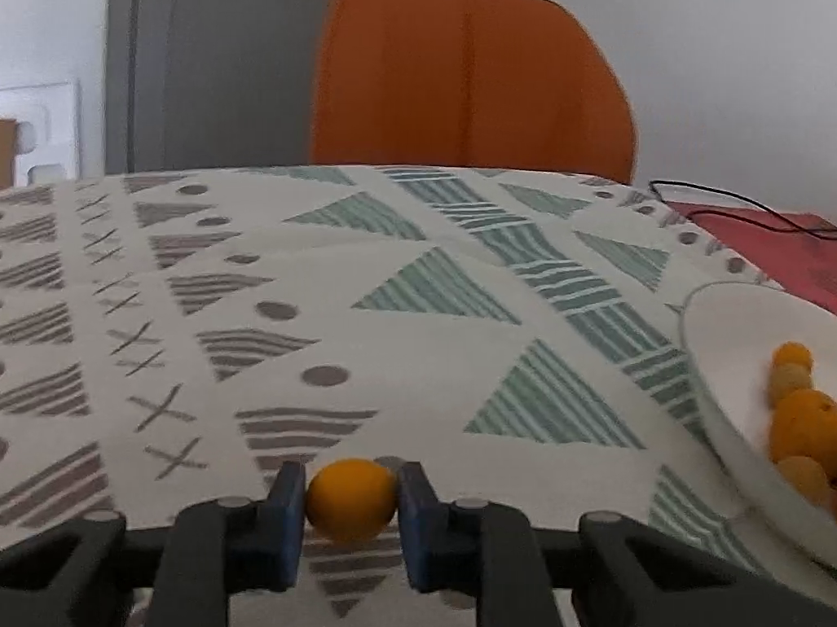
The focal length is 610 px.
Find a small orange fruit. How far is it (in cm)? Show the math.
Location: (350, 496)
Edge pixels: (351, 458), (351, 545)
Apparent size = 545 - 458 = 87 px
Physical size ≈ 2.0 cm
Distance = focal length × physical size / apparent size = 610 × 2.0 / 87 = 14.0 cm
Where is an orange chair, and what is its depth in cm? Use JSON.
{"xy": [466, 73], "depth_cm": 70.4}
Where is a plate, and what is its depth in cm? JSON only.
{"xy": [720, 416], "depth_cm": 18.9}
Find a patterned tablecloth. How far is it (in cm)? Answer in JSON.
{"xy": [199, 311], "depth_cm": 24.8}
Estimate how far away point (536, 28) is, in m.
0.71
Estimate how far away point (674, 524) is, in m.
0.19
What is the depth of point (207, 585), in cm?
7.4
